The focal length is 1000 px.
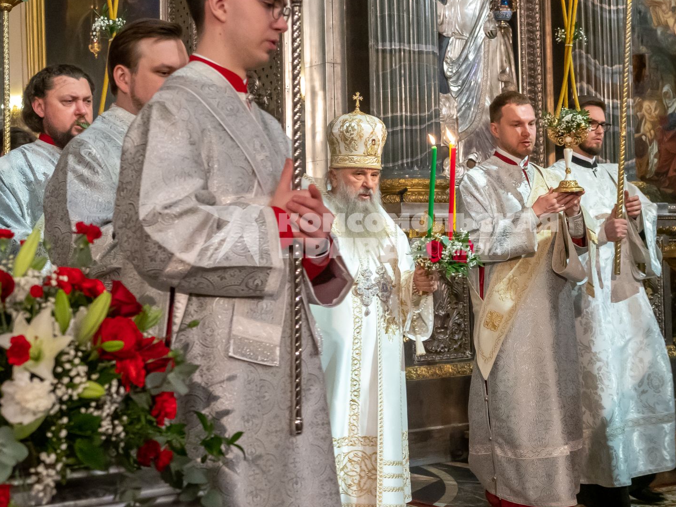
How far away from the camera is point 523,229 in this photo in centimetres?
475

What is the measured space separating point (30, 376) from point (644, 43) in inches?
340

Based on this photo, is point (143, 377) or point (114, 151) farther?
point (114, 151)

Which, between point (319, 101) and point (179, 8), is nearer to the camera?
point (179, 8)

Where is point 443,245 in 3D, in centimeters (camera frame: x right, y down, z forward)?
(43, -3, 407)

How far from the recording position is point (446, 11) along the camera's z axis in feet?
26.0

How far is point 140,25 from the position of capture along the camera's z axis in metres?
3.06

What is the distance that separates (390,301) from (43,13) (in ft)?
15.5

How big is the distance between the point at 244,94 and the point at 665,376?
406 centimetres

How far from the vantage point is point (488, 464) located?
485 cm

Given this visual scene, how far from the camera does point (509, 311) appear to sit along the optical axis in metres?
4.83

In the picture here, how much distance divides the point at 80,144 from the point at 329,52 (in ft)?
14.6

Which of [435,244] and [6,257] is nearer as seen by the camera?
[6,257]

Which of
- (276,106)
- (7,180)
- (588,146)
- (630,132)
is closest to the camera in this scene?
(276,106)

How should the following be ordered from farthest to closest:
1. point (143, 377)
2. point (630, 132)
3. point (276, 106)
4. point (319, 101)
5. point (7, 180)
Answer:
point (630, 132)
point (319, 101)
point (7, 180)
point (276, 106)
point (143, 377)

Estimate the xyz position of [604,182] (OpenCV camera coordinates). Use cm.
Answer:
(156, -42, 579)

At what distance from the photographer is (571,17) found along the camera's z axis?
4538 millimetres

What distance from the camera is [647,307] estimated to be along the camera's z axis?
572cm

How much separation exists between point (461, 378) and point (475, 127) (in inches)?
82.3

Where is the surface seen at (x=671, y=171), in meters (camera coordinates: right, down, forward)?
(3.19, -0.78, 9.43)

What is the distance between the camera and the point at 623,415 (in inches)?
212

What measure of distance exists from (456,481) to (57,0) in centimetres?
484

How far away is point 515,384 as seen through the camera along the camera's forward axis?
475cm
